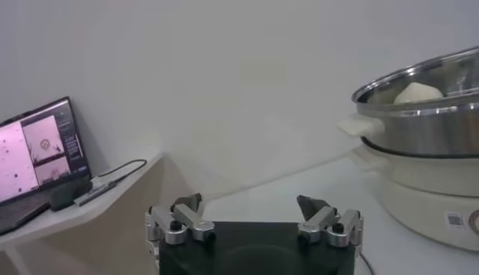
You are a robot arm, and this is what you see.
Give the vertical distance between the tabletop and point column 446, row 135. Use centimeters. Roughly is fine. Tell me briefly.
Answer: Relative to the tabletop, the height of point column 446, row 135 is 18 centimeters.
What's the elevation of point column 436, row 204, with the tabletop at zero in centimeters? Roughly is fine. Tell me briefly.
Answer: Measured up from the tabletop, point column 436, row 204 is at 8 centimeters.
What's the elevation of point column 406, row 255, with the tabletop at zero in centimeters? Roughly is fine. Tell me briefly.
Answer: Measured up from the tabletop, point column 406, row 255 is at 0 centimeters.
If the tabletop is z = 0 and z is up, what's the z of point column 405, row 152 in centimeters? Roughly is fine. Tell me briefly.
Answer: Point column 405, row 152 is 16 centimeters above the tabletop.
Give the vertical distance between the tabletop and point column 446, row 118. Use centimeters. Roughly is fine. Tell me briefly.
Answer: Measured up from the tabletop, point column 446, row 118 is at 20 centimeters.
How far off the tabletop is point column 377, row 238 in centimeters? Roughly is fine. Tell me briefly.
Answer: Measured up from the tabletop, point column 377, row 238 is at 0 centimeters.
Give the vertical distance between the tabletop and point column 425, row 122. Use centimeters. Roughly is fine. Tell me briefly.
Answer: Point column 425, row 122 is 20 centimeters above the tabletop.
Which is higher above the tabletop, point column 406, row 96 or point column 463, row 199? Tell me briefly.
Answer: The one that's higher is point column 406, row 96.
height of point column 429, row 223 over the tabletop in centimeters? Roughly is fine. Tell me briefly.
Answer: Relative to the tabletop, the height of point column 429, row 223 is 4 centimeters.
